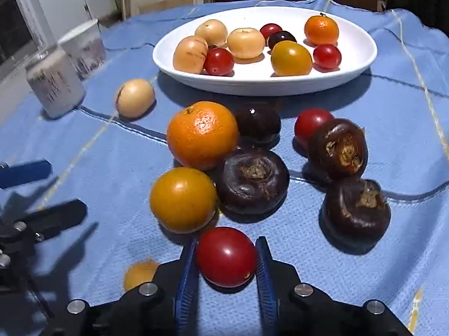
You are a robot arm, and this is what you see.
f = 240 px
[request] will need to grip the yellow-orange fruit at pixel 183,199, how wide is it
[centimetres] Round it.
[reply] 4 centimetres
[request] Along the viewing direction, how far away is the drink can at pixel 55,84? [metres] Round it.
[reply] 0.23 metres
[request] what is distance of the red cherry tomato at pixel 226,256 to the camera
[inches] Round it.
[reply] 4 inches
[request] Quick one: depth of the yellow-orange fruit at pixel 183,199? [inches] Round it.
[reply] 5 inches
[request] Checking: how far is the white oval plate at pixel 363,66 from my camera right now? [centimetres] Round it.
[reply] 17 centimetres
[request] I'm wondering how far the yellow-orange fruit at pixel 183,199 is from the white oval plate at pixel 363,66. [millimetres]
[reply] 181 millimetres
